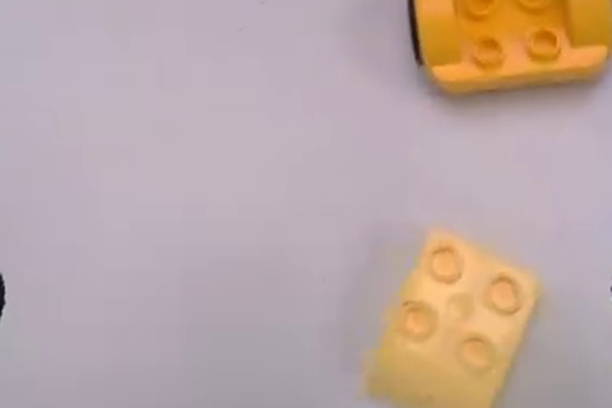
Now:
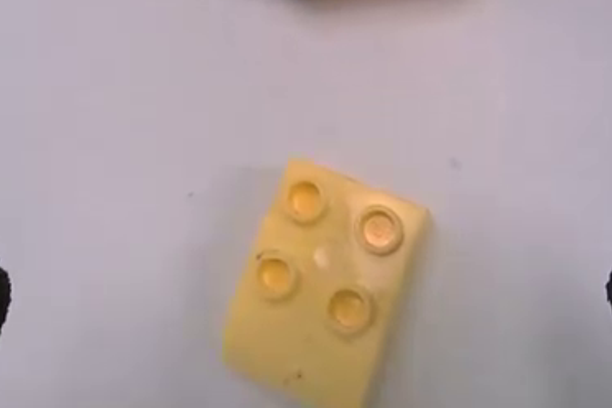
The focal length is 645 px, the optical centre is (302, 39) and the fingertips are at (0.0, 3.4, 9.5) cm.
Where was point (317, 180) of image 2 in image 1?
[454, 247]
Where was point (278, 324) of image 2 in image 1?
[419, 359]
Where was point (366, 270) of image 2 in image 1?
[492, 323]
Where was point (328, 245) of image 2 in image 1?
[462, 301]
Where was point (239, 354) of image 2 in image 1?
[383, 380]
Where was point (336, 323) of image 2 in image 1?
[466, 362]
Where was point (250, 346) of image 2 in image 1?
[392, 374]
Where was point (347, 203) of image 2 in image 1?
[479, 268]
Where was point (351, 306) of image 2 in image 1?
[479, 350]
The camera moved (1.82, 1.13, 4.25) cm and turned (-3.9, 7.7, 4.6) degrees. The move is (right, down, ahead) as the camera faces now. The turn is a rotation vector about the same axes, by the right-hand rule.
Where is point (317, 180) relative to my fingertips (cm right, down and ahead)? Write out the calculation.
In image 1: (454, 247)
Lens distortion: small
Without the rotation = (454, 247) rotated by (3.9, -7.7, -4.6) degrees = (377, 186)
Parallax in x = 377 - 317 = 60 px
Pixels from centre = 377 - 302 = 75 px
Depth = (focal length * move right - pixels from centre * move ahead) / parallax = (645 * 1.82 - 75 * 4.25) / 60 = (1173.9 - 318.75) / 60 = 855.15 / 60 = 14.3 cm
Right of the camera = (x - centre x) * depth / focal length = (317 - 302) * 14.3 / 645 = 0.3 cm
Down from the camera = (y - centre y) * depth / focal length = (180 - 39) * 14.3 / 645 = 3.1 cm
Offset = (right, down, depth) - fingertips = (0.3, 3.1, 14.3) - (0.0, 3.4, 9.5) = (0.3, -0.3, 4.8) cm
Would closing now pinch that exact spot? no
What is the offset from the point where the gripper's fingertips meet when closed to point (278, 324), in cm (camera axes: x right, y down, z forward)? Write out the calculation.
In image 1: (419, 359)
Lens distortion: small
Without the rotation = (419, 359) rotated by (3.9, -7.7, -4.6) degrees = (351, 295)
Parallax in x = 351 - 278 = 73 px
Pixels from centre = 351 - 302 = 49 px
Depth = (focal length * move right - pixels from centre * move ahead) / parallax = (645 * 1.82 - 49 * 4.25) / 73 = (1173.9 - 208.25) / 73 = 965.65 / 73 = 13.2 cm
Right of the camera = (x - centre x) * depth / focal length = (278 - 302) * 13.2 / 645 = -0.5 cm
Down from the camera = (y - centre y) * depth / focal length = (324 - 39) * 13.2 / 645 = 5.8 cm
Offset = (right, down, depth) - fingertips = (-0.5, 5.8, 13.2) - (0.0, 3.4, 9.5) = (-0.5, 2.4, 3.7) cm
Would closing now pinch that exact spot? no
